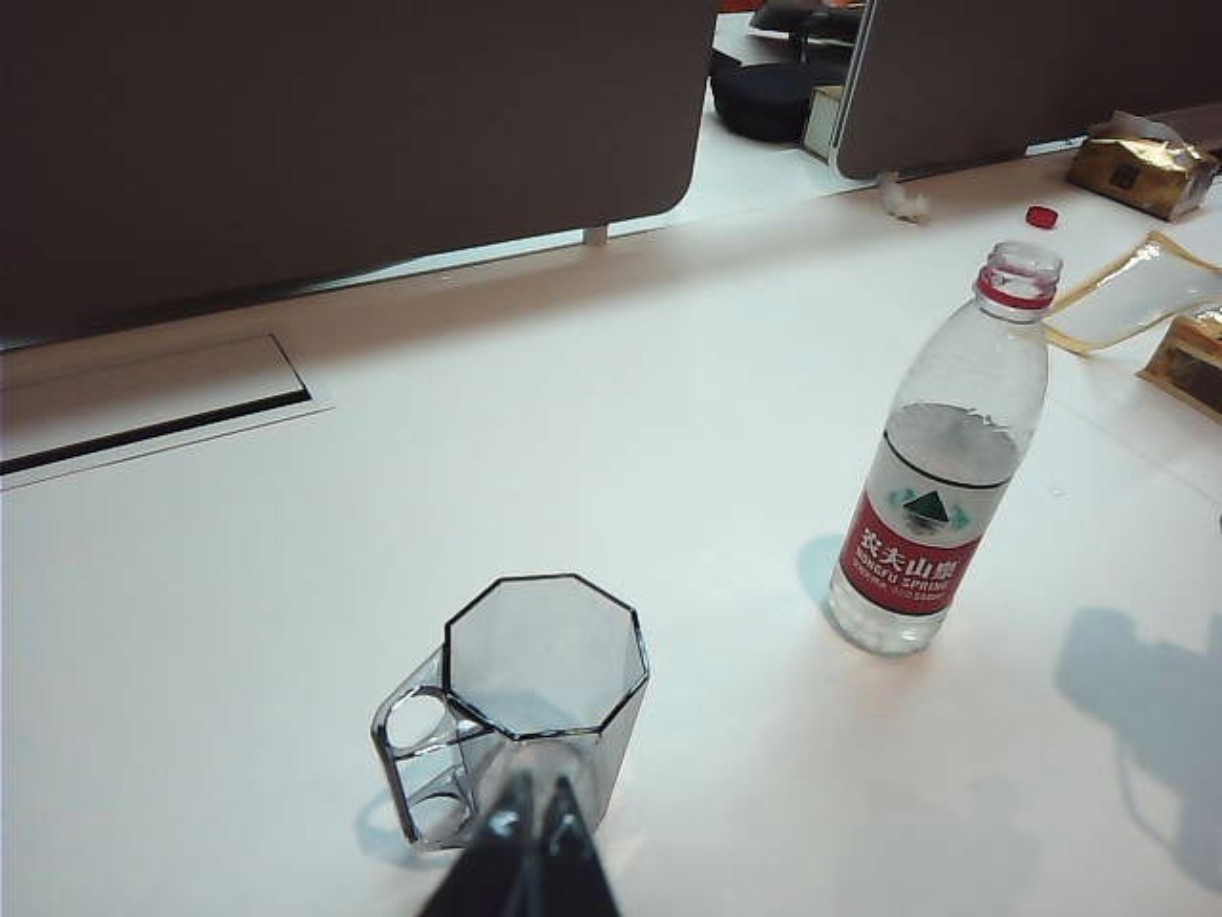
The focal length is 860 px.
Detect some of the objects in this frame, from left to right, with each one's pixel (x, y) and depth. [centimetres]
- clear glass mug: [547, 677], 39.4 cm
- plastic water bottle: [961, 421], 36.9 cm
- red bottle cap: [1039, 216], 98.6 cm
- gold snack package: [1144, 165], 103.2 cm

